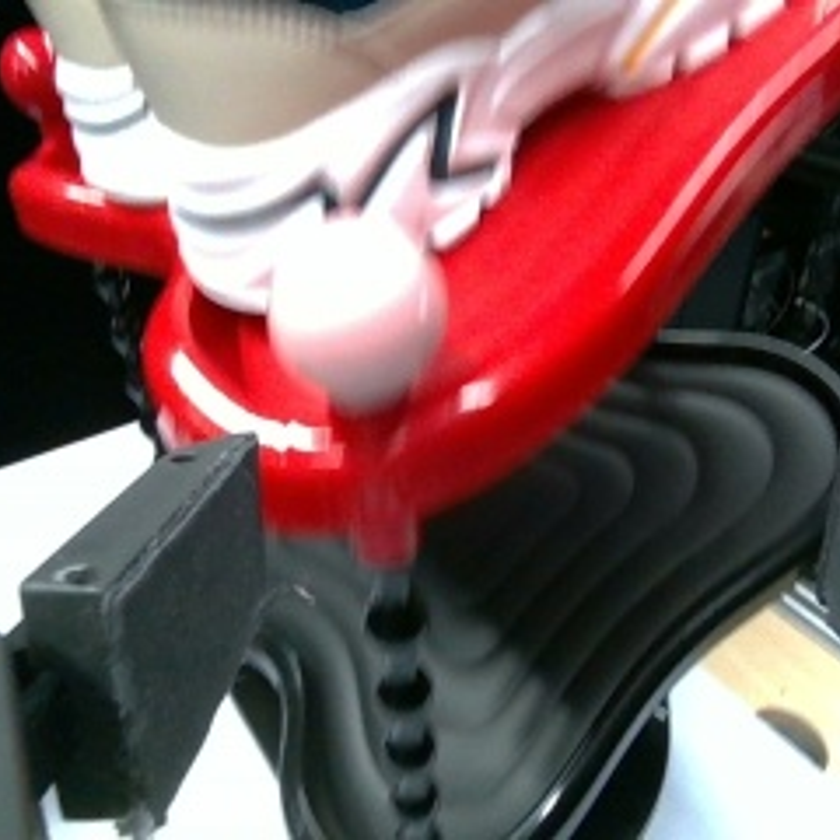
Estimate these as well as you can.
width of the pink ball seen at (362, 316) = 3 cm
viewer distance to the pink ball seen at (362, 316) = 12 cm
